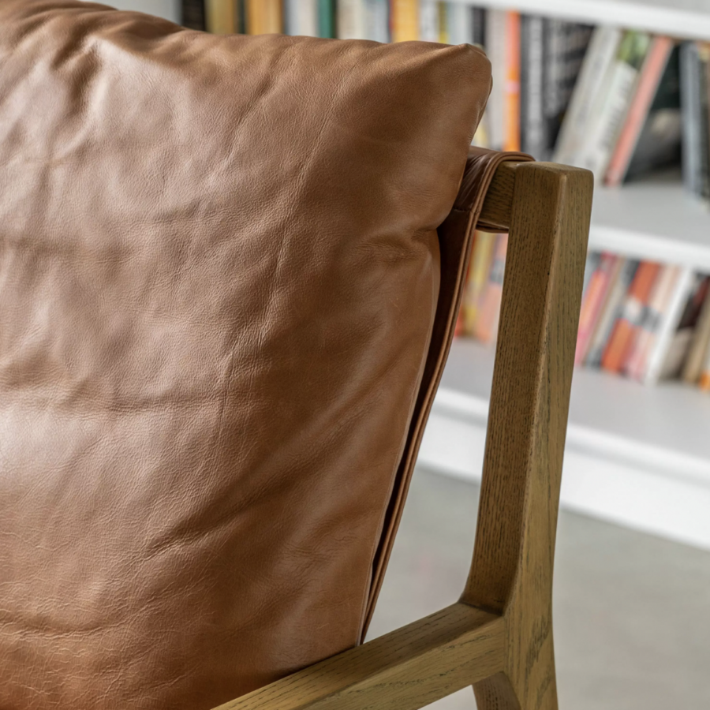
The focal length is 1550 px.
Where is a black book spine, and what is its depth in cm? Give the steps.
Position in the image: (532, 86)
Endpoints: (531, 15), (534, 157)
Size in pixels = sqrt((534 - 531)**2 + (157 - 15)**2) = 142 px
Physical size ~ 21.0 cm
Distance from the camera = focal length * physical size / size in pixels = 1550 * 21.0 / 142 = 229.2 cm
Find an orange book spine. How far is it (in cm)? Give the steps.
Position in the image: (638, 110)
Endpoints: (611, 184), (665, 37)
Size in pixels = sqrt((665 - 611)**2 + (184 - 37)**2) = 157 px
Physical size ~ 22.4 cm
Distance from the camera = focal length * physical size / size in pixels = 1550 * 22.4 / 157 = 221.1 cm
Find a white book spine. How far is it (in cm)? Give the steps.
Position in the image: (498, 76)
Endpoints: (495, 11), (495, 150)
Size in pixels = 150 - 11 = 139 px
Physical size ~ 20.6 cm
Distance from the camera = focal length * physical size / size in pixels = 1550 * 20.6 / 139 = 229.7 cm
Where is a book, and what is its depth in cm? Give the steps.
Position in the image: (691, 116)
Endpoints: (689, 42), (693, 193)
Size in pixels = sqrt((693 - 689)**2 + (193 - 42)**2) = 151 px
Physical size ~ 21.5 cm
Distance from the camera = focal length * physical size / size in pixels = 1550 * 21.5 / 151 = 220.7 cm
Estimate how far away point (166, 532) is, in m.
1.334
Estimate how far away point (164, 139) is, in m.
1.368
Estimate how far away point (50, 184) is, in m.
1.406
